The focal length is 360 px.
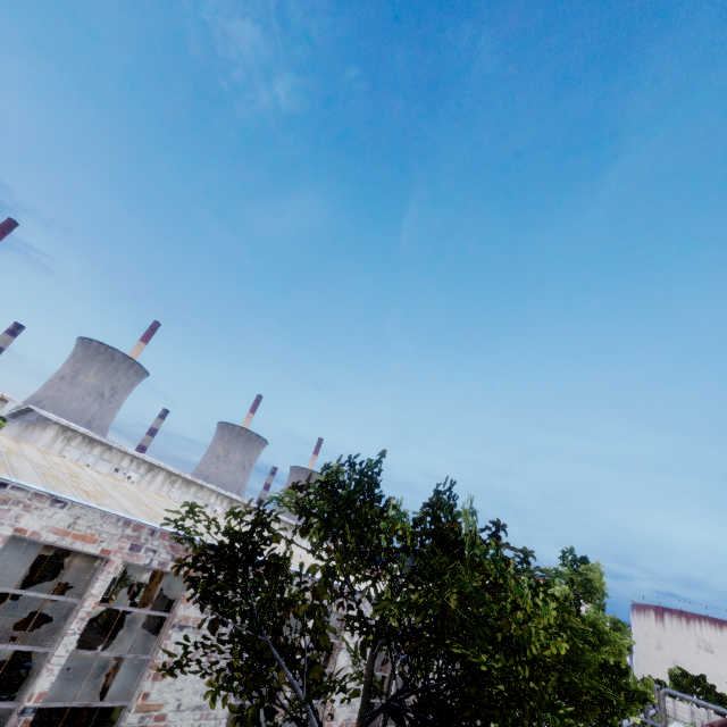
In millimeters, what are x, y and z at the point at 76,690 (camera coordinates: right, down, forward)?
(-8661, 9862, 10977)

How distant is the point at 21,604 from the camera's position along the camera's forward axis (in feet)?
48.4

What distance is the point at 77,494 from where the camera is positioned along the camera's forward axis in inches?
287

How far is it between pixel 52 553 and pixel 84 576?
307cm

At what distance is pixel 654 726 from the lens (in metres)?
46.6

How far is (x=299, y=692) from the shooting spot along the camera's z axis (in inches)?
202

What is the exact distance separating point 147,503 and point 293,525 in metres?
31.3

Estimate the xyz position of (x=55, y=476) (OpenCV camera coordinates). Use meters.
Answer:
(-6.79, 2.49, 8.01)

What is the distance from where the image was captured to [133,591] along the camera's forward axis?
54.3 feet

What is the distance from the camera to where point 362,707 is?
18.9 ft

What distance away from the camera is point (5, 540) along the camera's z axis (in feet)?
20.1

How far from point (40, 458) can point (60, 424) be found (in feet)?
62.3

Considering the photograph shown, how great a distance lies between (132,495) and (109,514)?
11.0ft

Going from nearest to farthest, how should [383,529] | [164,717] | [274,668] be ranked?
[383,529] < [274,668] < [164,717]

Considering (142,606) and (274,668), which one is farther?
(142,606)

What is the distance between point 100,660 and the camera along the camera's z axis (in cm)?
1335

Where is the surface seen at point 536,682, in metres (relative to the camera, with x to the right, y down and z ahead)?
(2.14, 3.94, 4.50)

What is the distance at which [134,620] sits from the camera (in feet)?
33.7

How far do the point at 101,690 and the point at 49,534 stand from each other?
626 centimetres

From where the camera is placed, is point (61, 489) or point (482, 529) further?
point (61, 489)

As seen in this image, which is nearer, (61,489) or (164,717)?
(61,489)

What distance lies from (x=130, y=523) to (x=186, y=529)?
361cm

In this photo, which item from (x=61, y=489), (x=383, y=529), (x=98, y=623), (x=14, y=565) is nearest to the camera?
(x=383, y=529)
